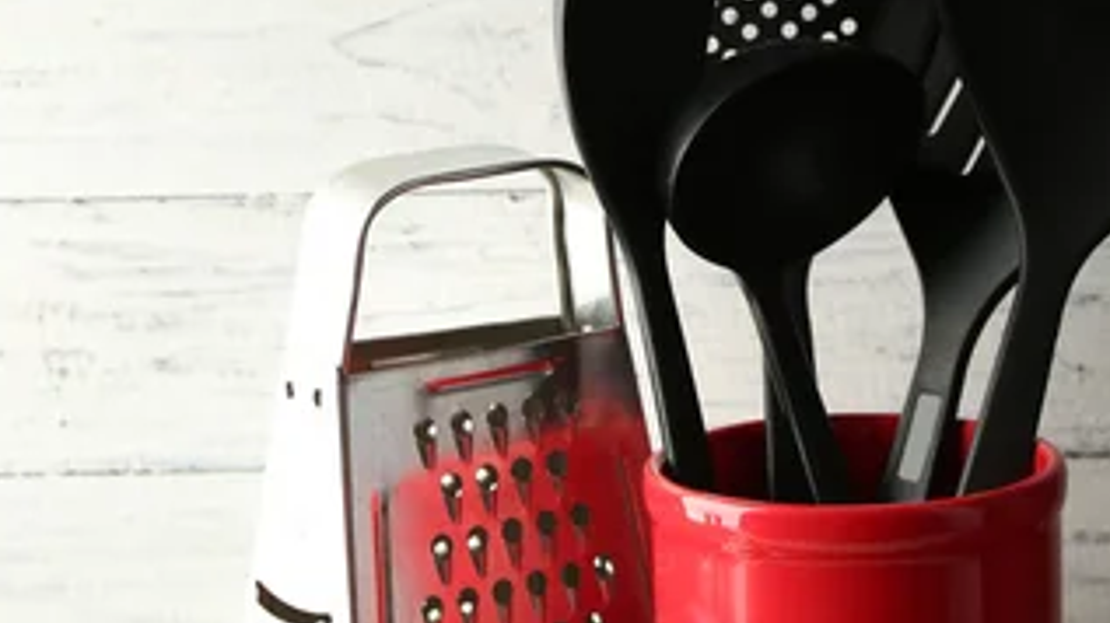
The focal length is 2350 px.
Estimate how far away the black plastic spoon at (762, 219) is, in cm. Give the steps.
Edges: (896, 61), (810, 496)
Real span across the line of sight ≈ 14.6 cm
Span in pixels = sqrt((896 - 810)^2 + (496 - 61)^2) = 443 px
Distance from the camera = focal length * real span / span in pixels = 2350 * 14.6 / 443 = 77.4 cm
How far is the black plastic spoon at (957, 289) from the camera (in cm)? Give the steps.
Edges: (957, 78), (945, 488)
Real span across the line of sight ≈ 14.3 cm
Span in pixels = sqrt((957 - 945)^2 + (488 - 78)^2) = 410 px
Distance from the camera = focal length * real span / span in pixels = 2350 * 14.3 / 410 = 82.0 cm
